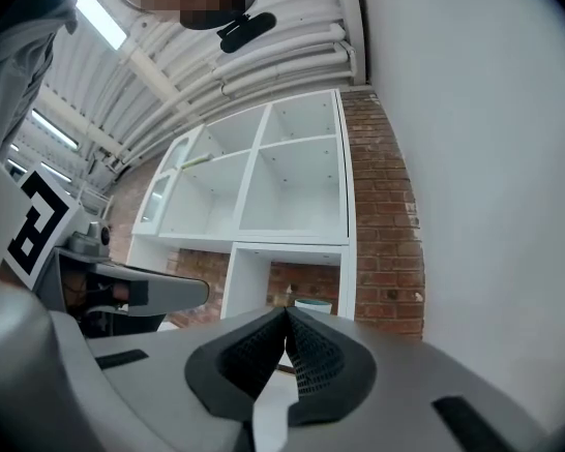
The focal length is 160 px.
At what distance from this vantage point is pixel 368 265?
1.752 feet

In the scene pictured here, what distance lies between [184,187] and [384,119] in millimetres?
1178

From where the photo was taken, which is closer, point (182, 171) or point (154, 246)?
point (182, 171)

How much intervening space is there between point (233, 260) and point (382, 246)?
20.86 inches

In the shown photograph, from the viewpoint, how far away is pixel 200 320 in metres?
0.693

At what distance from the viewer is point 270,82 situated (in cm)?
96.2

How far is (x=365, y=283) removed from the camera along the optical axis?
1.692 feet

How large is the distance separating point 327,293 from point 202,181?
74.6 centimetres

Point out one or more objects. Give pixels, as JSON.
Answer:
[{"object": "cup", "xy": [313, 305]}]

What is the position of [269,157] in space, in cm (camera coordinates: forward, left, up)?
(51.9, 4.6, 23.7)

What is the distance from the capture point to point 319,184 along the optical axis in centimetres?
62.8

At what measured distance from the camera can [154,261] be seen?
2.426 feet

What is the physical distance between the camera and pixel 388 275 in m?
0.497

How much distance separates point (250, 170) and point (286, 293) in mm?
473

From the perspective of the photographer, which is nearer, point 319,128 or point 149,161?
point 319,128

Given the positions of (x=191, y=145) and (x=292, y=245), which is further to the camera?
(x=191, y=145)

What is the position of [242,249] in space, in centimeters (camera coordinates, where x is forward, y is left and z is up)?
(38.7, 10.0, -6.0)

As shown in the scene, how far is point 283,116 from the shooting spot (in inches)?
25.20
